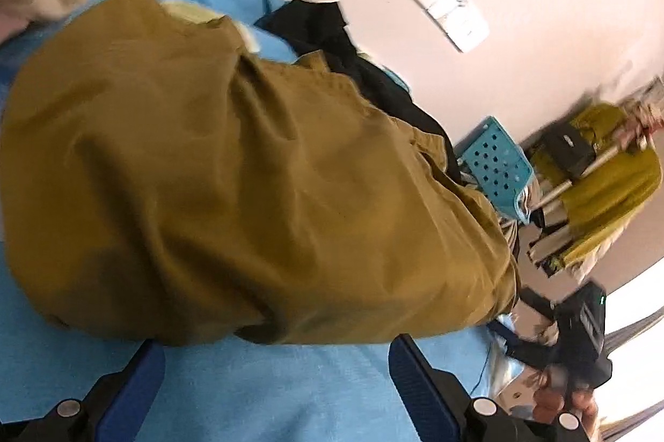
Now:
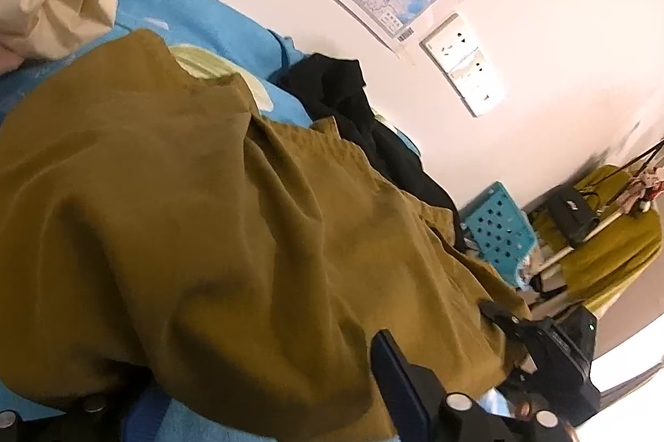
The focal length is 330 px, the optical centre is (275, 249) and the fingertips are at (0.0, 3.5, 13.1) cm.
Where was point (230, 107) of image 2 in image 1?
[220, 47]
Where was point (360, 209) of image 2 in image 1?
[349, 130]
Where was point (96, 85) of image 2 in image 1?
[97, 35]
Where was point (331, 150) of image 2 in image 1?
[318, 82]
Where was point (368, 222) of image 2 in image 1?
[357, 142]
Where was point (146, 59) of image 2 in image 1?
[140, 12]
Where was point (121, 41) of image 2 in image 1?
out of view
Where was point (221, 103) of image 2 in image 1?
[213, 44]
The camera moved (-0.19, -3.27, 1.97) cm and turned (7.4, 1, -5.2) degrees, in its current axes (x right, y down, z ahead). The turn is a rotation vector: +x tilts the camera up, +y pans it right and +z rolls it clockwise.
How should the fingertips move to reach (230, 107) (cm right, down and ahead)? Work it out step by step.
In image 1: (220, 47)
Lens distortion: too large to triangulate
Depth ≈ 17.8 cm
Right of the camera ≈ -2.6 cm
Down from the camera ≈ -8.3 cm
From the fingertips = (right, down, depth) − fingertips = (-2.6, -8.3, 17.8) − (0.0, 3.5, 13.1) = (-2.6, -11.8, 4.7) cm
Between the fingers? no
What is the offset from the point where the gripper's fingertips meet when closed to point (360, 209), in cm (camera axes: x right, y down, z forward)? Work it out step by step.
In image 1: (349, 130)
Lens distortion: too large to triangulate
Depth ≈ 21.3 cm
Right of the camera ≈ 5.7 cm
Down from the camera ≈ -2.7 cm
From the fingertips = (right, down, depth) − fingertips = (5.7, -2.7, 21.3) − (0.0, 3.5, 13.1) = (5.7, -6.2, 8.2) cm
Between the fingers? no
